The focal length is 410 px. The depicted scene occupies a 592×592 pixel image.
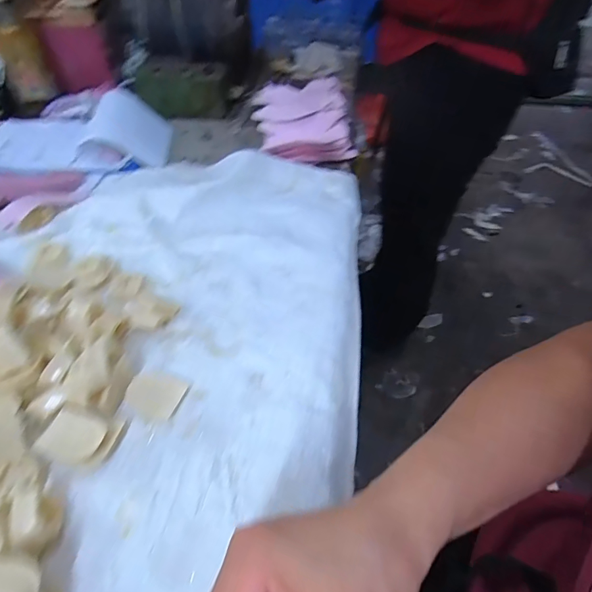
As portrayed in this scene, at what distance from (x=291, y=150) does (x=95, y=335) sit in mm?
373

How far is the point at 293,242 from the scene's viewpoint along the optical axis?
50.7cm

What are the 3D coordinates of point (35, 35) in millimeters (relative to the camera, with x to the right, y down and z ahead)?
(-414, -415, 658)

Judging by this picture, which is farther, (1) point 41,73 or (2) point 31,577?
(1) point 41,73

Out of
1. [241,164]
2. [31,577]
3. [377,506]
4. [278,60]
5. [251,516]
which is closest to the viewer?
[377,506]

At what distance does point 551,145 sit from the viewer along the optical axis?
2.134 meters

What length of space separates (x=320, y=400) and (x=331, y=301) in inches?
4.56

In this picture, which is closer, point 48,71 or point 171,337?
point 171,337

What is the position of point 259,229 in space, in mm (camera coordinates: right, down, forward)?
(-46, -84, 518)

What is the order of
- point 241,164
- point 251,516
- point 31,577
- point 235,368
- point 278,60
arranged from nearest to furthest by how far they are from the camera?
point 31,577 < point 251,516 < point 235,368 < point 241,164 < point 278,60

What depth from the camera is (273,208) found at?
541 mm

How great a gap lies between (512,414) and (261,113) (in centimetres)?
55.0

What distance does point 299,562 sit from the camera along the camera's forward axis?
0.172 metres

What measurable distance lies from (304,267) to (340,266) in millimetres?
44

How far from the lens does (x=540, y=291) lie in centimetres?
142.2

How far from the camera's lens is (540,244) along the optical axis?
160.1cm

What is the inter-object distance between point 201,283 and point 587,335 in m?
0.360

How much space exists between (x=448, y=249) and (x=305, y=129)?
3.462ft

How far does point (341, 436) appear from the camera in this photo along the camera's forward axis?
0.360m

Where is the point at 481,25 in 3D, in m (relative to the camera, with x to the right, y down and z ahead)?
(0.248, -0.363, 0.554)

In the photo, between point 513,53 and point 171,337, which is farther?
point 513,53

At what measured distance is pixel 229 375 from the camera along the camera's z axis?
39.0cm

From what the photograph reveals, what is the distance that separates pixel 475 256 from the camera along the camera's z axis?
60.17 inches
